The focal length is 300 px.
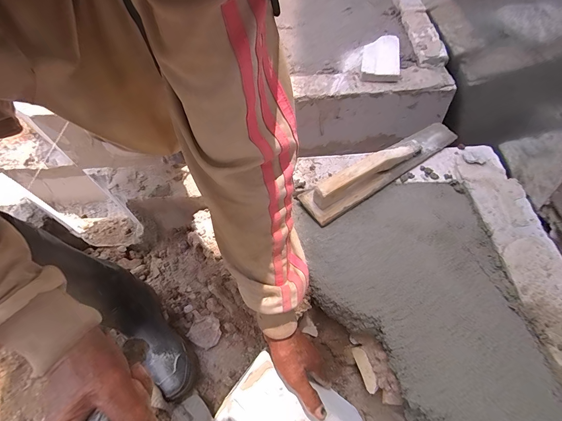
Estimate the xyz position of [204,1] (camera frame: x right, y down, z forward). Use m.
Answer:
(-0.045, -0.123, 0.173)

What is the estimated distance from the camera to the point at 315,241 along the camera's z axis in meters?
0.550

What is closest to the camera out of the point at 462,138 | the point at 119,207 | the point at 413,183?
the point at 413,183

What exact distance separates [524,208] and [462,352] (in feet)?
1.024

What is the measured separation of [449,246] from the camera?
52.9 cm

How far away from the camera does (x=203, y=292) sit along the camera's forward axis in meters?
0.681

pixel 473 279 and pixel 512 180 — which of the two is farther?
pixel 512 180

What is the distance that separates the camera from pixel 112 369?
0.251 metres

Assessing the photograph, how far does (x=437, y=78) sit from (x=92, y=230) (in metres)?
1.036

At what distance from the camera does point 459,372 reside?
0.423 m

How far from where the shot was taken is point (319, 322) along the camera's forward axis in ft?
1.857

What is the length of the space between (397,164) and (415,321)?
1.002 feet

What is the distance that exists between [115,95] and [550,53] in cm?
73.1

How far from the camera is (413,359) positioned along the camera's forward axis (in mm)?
439

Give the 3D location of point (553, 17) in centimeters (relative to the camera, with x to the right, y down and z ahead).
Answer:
(41.6, -29.5, 45.3)

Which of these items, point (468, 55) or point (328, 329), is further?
point (468, 55)

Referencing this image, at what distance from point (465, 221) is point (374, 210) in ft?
0.542

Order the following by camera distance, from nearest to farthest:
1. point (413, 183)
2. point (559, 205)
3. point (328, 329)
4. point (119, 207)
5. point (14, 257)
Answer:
point (14, 257), point (328, 329), point (413, 183), point (559, 205), point (119, 207)

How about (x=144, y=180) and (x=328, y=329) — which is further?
(x=144, y=180)

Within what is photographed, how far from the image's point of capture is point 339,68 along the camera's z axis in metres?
0.849

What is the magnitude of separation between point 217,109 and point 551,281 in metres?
0.580

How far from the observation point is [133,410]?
0.238m

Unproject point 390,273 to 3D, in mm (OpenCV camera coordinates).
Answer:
(187, 108, 508)
